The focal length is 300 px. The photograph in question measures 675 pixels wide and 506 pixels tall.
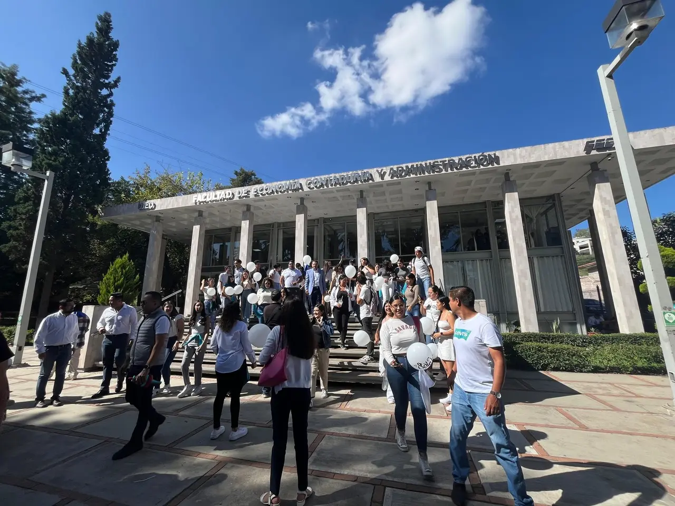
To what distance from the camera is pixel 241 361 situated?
13.4ft

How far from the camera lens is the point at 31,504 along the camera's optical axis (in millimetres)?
2570

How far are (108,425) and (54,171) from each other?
66.5 ft

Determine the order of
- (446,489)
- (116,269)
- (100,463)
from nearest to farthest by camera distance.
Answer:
(446,489), (100,463), (116,269)

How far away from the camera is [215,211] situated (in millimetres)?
17297

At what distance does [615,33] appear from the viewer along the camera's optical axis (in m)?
4.82

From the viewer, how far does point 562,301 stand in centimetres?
1367

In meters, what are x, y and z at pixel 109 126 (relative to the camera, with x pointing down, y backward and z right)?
(-8.73, -20.48, -15.77)

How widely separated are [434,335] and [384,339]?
1.58 metres

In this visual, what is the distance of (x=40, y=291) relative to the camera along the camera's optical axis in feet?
61.0

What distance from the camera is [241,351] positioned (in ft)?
13.6

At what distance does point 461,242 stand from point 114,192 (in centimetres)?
2614

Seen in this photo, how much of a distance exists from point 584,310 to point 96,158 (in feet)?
97.4

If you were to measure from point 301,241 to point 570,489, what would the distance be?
1296 cm

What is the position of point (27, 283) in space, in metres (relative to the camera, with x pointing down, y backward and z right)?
(0.98, -9.62, -10.07)

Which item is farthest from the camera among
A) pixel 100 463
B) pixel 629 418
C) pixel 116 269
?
pixel 116 269

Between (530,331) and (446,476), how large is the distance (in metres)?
10.5

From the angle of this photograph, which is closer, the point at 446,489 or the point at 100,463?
the point at 446,489

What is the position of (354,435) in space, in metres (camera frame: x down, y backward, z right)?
(2.45, -3.98, 0.22)

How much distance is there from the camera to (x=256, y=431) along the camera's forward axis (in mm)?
4137

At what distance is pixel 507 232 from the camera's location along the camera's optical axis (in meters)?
12.8

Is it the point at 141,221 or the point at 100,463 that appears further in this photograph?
the point at 141,221

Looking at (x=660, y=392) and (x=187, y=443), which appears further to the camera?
(x=660, y=392)
